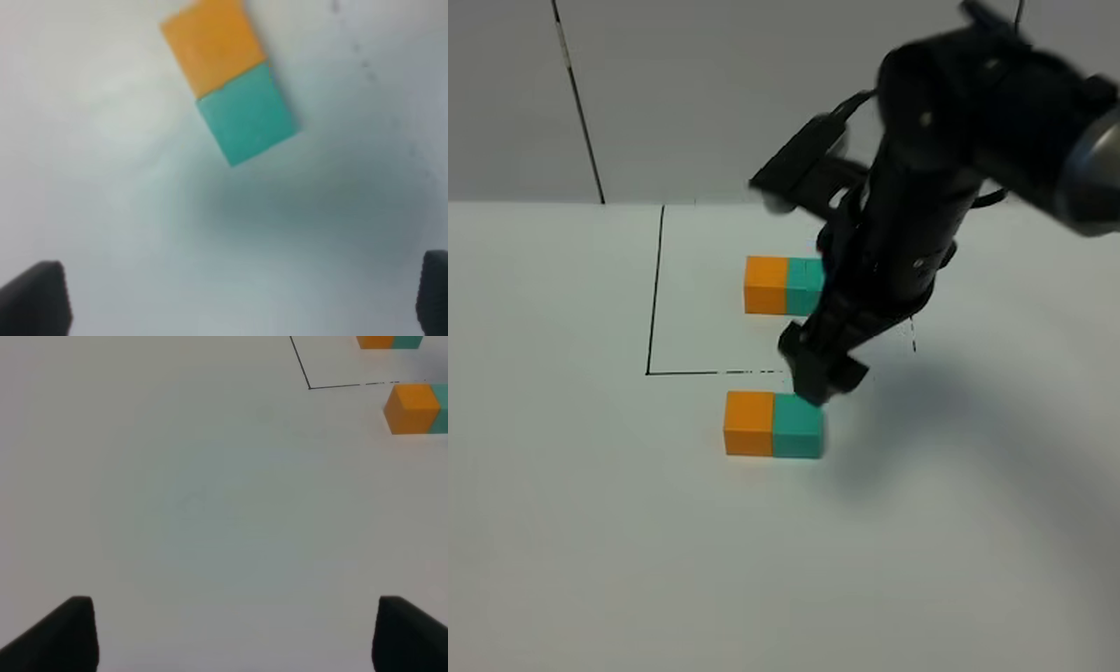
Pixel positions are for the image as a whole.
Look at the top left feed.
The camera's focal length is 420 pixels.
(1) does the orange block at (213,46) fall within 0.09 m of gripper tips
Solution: nope
